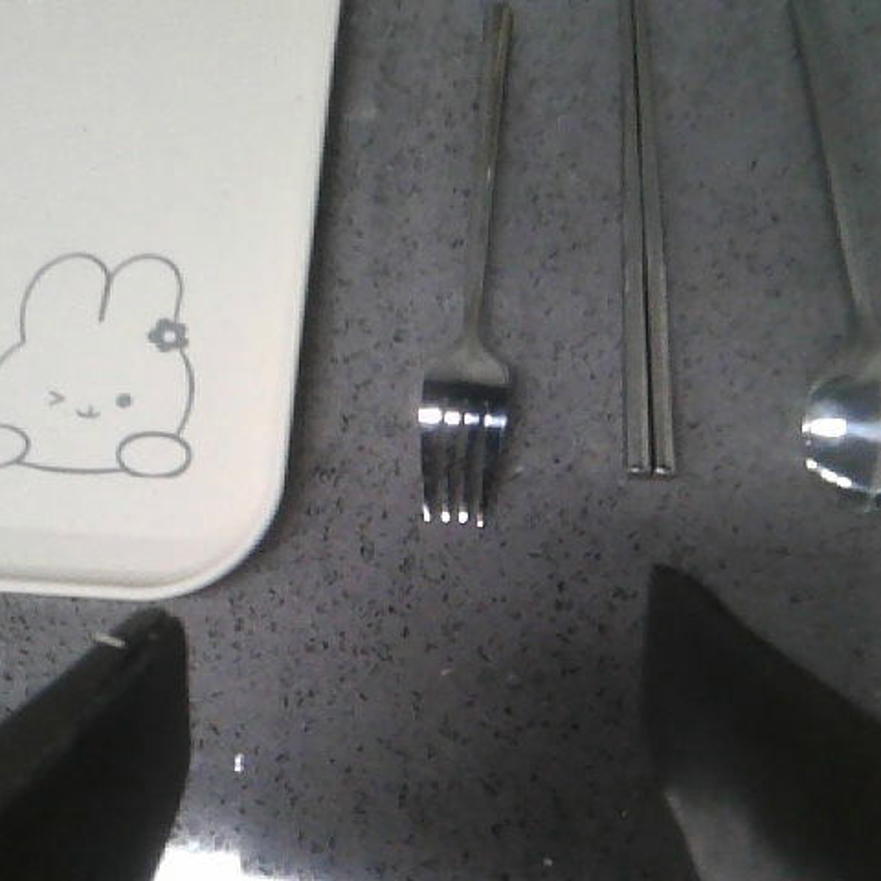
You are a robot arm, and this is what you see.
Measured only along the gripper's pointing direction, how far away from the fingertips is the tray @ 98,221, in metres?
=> 0.187 m
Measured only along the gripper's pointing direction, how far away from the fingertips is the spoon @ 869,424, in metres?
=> 0.137 m
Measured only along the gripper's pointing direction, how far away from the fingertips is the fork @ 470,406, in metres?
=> 0.143 m
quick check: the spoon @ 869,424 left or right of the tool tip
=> right
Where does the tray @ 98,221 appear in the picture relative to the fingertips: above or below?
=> above
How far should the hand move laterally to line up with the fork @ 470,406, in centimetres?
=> right 1.5 cm
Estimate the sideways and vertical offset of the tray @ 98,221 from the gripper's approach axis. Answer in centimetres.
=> left 9.9 cm; up 2.9 cm
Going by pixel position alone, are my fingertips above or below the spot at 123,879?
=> above
